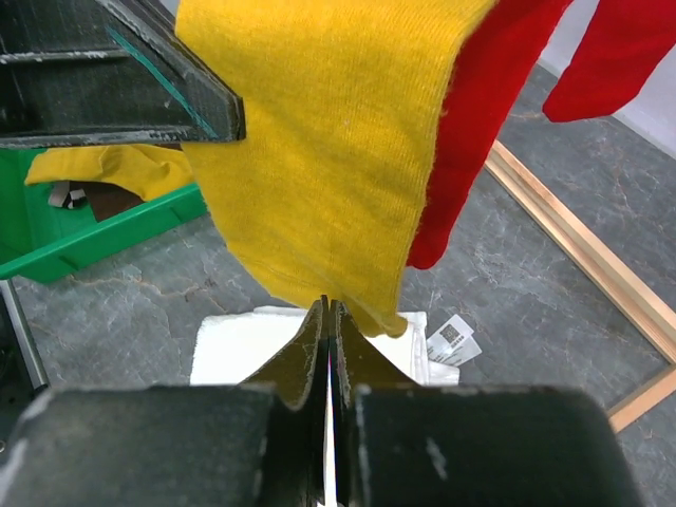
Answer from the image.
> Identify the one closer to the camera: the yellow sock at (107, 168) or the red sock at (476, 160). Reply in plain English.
the red sock
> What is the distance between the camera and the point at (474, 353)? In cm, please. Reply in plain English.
39.8 centimeters, roughly.
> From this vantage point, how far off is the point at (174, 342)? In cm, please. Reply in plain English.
42.3 centimeters, roughly.
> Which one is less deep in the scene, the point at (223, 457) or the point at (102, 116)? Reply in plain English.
The point at (223, 457) is in front.
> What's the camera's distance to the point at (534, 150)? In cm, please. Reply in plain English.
About 49.7 centimeters from the camera.
